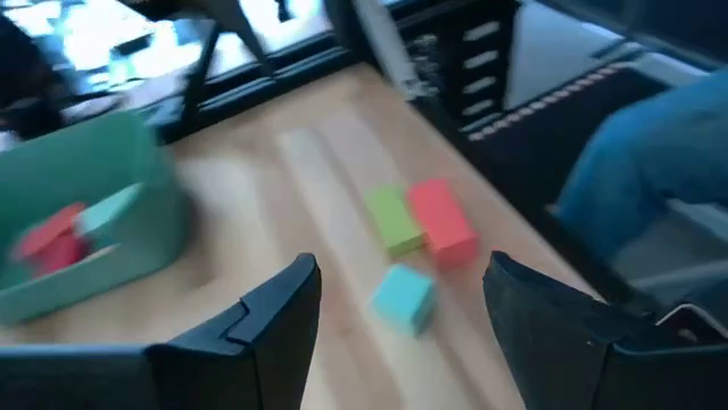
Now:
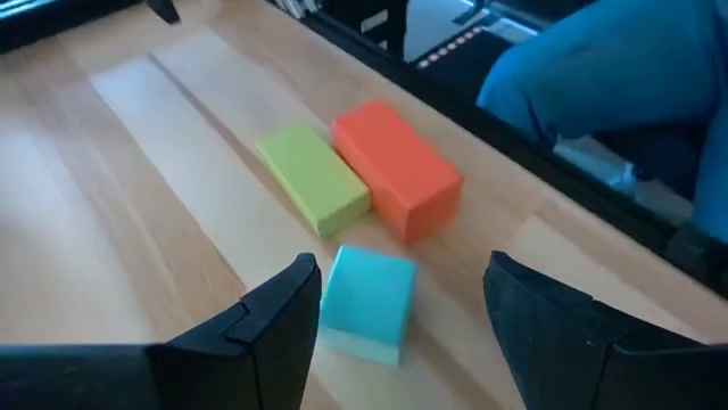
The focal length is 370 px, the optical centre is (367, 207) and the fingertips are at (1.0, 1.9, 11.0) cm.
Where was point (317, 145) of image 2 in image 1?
[397, 201]
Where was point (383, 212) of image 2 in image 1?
[428, 248]
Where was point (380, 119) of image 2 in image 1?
[436, 192]
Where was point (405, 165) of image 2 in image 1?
[443, 223]
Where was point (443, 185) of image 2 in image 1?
[463, 239]
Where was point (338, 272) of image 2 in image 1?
[388, 279]
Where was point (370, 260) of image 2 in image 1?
[408, 275]
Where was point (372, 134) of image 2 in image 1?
[429, 202]
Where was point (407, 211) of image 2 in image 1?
[438, 250]
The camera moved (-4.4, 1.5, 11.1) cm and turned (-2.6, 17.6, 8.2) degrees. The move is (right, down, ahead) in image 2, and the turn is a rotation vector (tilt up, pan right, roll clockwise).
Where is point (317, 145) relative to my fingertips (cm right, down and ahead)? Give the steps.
Same point in image 1: (397, 201)
Lens distortion: small
Without the rotation = (397, 201) rotated by (2.6, -17.6, -8.2) degrees = (280, 188)
Shift in y = 188 - 145 = 43 px
Pixels from centre = 188 - 207 = -19 px
Depth = (focal length * move down - pixels from centre * move ahead) / shift = (370 * 1.5 - (-19) * 11.1) / 43 = (555 - (-210.9)) / 43 = 765.9 / 43 = 17.8 cm
Right of the camera = (x - centre x) * depth / focal length = (317 - 367) * 17.8 / 370 = -2.4 cm
Down from the camera = (y - centre y) * depth / focal length = (145 - 207) * 17.8 / 370 = -3.0 cm
From the fingertips = (right, down, depth) - fingertips = (-2.4, -3.0, 17.8) - (1.0, 1.9, 11.0) = (-3.4, -4.9, 6.8) cm
Between the fingers? no
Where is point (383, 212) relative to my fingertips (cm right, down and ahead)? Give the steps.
Same point in image 1: (428, 248)
Lens distortion: small
Without the rotation = (428, 248) rotated by (2.6, -17.6, -8.2) degrees = (318, 230)
Shift in x = 318 - 383 = -65 px
Pixels from centre = 318 - 367 = -49 px
Depth = (focal length * move right - pixels from centre * move ahead) / shift = (370 * (-4.4) - (-49) * 11.1) / (-65) = (-1628 - (-543.9)) / (-65) = -1084.1 / (-65) = 16.7 cm
Right of the camera = (x - centre x) * depth / focal length = (383 - 367) * 16.7 / 370 = 0.7 cm
Down from the camera = (y - centre y) * depth / focal length = (212 - 207) * 16.7 / 370 = 0.2 cm
From the fingertips = (right, down, depth) - fingertips = (0.7, 0.2, 16.7) - (1.0, 1.9, 11.0) = (-0.3, -1.7, 5.7) cm
Between the fingers? no
